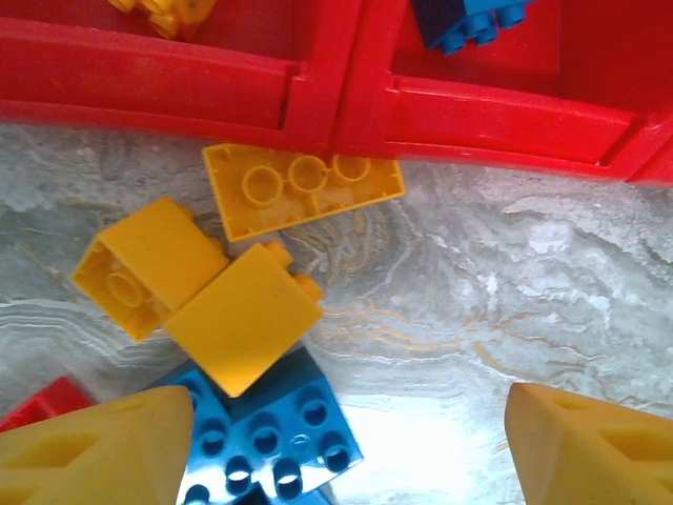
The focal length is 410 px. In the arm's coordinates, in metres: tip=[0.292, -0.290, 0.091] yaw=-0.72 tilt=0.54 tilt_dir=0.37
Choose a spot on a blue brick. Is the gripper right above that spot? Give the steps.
Blue brick: at (289, 420)
Where the gripper would land: (302, 352)
Gap right in the image ≈ -0.008 m
Gap up in the image ≈ -0.017 m
Image right, in the arm's axes = (cos(yaw), sin(yaw)) = (cos(-0.72), sin(-0.72)) = (0.752, -0.659)
Image up, in the arm's axes = (-sin(yaw), cos(yaw)) = (0.659, 0.752)
Move = gap right · image right + gap up · image up = -0.008 · (0.752, -0.659) + (-0.017) · (0.659, 0.752) = (-0.017, -0.008) m
New position = tip + move = (0.292, -0.290) + (-0.017, -0.008) = (0.275, -0.298) m
Distance to move = √((-0.017)² + (-0.008)²) = 0.019 m
Lined up (within 0.02 m)? 0.019 < 0.02, so yes
